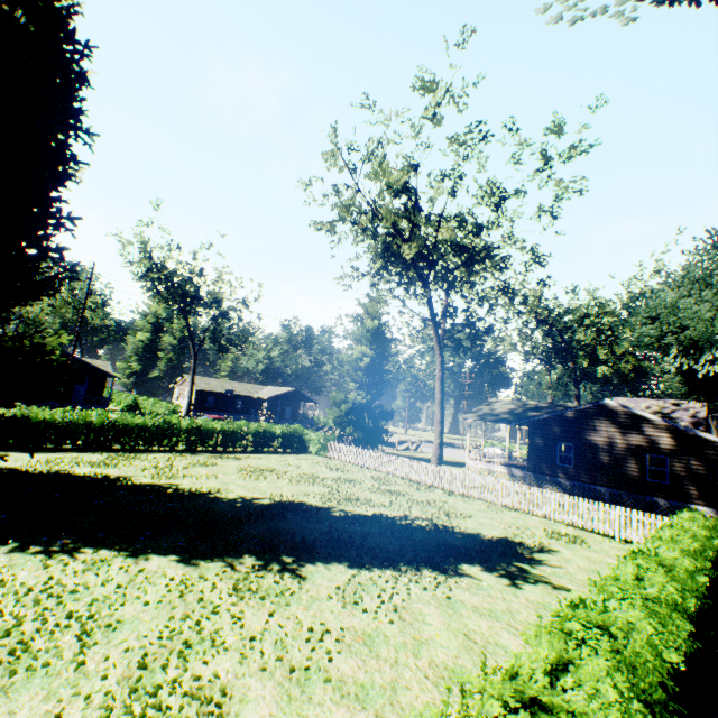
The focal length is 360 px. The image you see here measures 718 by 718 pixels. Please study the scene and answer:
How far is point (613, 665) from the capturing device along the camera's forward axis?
3646 millimetres

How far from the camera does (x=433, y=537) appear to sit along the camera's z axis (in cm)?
1251

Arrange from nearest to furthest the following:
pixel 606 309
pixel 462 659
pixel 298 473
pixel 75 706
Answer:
1. pixel 75 706
2. pixel 462 659
3. pixel 298 473
4. pixel 606 309

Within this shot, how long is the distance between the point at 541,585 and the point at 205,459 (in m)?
19.0

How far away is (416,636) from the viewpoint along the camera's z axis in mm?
6723

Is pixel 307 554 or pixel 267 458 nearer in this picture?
pixel 307 554

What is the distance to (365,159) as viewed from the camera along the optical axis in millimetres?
20984

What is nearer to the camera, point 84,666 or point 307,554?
point 84,666

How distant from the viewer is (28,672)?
4.90 meters

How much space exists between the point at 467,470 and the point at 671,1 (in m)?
28.7

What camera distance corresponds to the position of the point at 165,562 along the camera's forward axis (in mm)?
8438

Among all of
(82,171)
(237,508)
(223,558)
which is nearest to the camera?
(223,558)

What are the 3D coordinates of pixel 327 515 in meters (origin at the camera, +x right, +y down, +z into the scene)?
(-1.21, 5.94, 13.62)

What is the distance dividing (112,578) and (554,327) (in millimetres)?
49595

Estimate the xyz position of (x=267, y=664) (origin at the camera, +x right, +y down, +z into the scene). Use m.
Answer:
(-1.42, 4.75, 5.57)

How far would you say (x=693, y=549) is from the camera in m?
8.52

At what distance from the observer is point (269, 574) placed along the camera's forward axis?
27.7ft

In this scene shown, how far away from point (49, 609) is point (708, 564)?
12876 mm

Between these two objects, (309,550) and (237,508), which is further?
(237,508)

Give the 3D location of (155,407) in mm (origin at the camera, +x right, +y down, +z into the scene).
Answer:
(-24619, 5901, 43406)

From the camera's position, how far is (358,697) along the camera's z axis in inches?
203

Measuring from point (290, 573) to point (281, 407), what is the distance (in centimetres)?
6062

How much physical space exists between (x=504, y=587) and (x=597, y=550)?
662 centimetres
